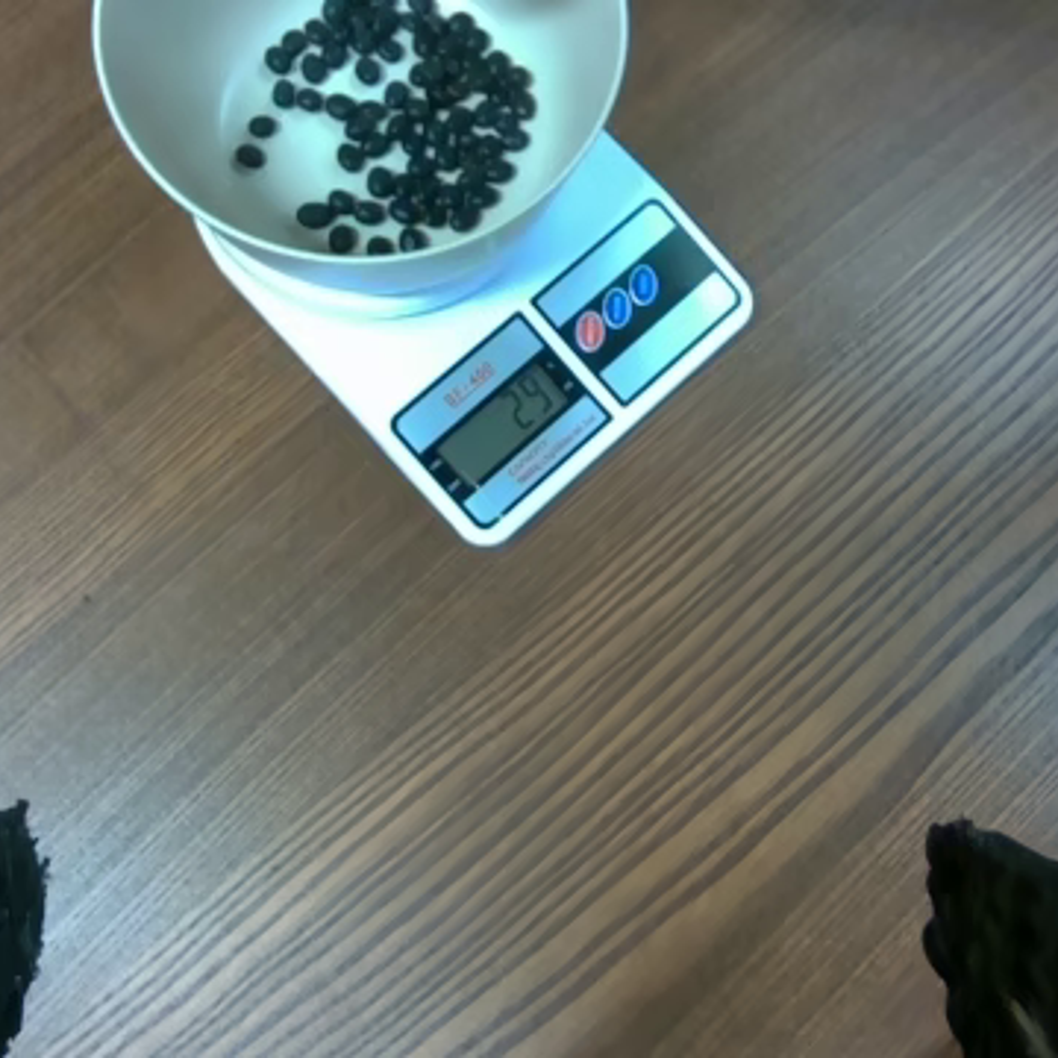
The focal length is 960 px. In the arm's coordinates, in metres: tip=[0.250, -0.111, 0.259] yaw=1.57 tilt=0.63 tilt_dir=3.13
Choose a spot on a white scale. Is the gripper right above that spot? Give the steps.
White scale: pixel (498, 383)
Where the gripper would land: (497, 741)
Gap right in the image ≈ -0.001 m
Gap up in the image ≈ 0.134 m
Image right, in the arm's axes = (cos(yaw), sin(yaw)) = (cos(1.57), sin(1.57)) = (0.001, 1.000)
Image up, in the arm's axes = (-sin(yaw), cos(yaw)) = (-1.000, 0.001)
Move = gap right · image right + gap up · image up = -0.001 · (0.001, 1.000) + 0.134 · (-1.000, 0.001) = (-0.134, -0.001) m
Goal = tip + move = (0.250, -0.111) + (-0.134, -0.001) = (0.116, -0.112) m
Length of the move = √((-0.134)² + (-0.001)²) = 0.134 m
Lined up (within 0.02 m)? 0.134 ≥ 0.02, so no
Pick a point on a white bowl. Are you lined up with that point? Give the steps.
White bowl: pixel (186, 77)
Where the gripper would land: (497, 741)
Gap right in the image ≈ -0.112 m
Gap up in the image ≈ 0.232 m
Image right, in the arm's axes = (cos(yaw), sin(yaw)) = (cos(1.57), sin(1.57)) = (0.001, 1.000)
Image up, in the arm's axes = (-sin(yaw), cos(yaw)) = (-1.000, 0.001)
Move = gap right · image right + gap up · image up = -0.112 · (0.001, 1.000) + 0.232 · (-1.000, 0.001) = (-0.232, -0.112) m
Goal = tip + move = (0.250, -0.111) + (-0.232, -0.112) = (0.018, -0.223) m
Length of the move = √((-0.232)² + (-0.112)²) = 0.258 m
Lined up (within 0.02 m)? 0.258 ≥ 0.02, so no
